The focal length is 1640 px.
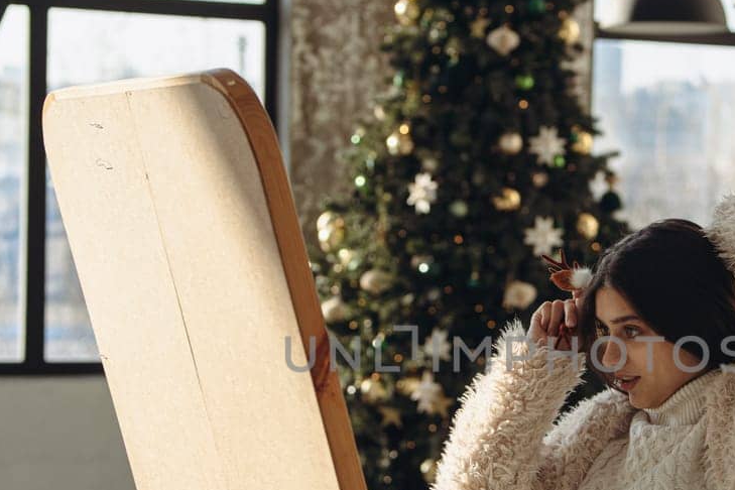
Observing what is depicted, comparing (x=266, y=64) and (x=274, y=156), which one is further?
(x=266, y=64)

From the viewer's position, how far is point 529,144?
530 centimetres

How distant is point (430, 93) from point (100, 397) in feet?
5.71

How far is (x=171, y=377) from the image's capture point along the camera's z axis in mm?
1983

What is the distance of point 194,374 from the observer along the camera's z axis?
1913mm

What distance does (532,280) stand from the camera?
5282 millimetres

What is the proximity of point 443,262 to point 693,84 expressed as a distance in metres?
2.25

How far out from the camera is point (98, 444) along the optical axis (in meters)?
6.06

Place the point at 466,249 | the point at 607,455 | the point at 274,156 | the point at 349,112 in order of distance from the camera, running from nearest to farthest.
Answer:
the point at 274,156, the point at 607,455, the point at 466,249, the point at 349,112

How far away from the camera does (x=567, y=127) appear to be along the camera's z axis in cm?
536

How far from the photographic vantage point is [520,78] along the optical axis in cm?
530

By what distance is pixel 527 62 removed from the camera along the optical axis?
5300 millimetres

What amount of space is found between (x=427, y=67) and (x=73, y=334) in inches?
69.3

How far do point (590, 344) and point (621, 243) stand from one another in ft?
0.43

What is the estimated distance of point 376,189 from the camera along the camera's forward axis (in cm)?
540

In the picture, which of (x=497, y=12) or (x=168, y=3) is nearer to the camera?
(x=497, y=12)

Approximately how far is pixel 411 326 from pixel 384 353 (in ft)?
0.44

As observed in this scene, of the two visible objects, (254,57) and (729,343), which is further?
(254,57)

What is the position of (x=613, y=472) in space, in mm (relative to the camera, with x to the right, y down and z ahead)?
(289, 267, 1903)

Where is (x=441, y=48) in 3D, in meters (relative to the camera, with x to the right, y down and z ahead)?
(0.24, -0.63, 5.36)

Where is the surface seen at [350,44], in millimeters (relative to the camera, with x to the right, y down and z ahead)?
(-61, -751, 6270)

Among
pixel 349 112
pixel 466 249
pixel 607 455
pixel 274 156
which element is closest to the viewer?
pixel 274 156

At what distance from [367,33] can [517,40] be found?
1.13m
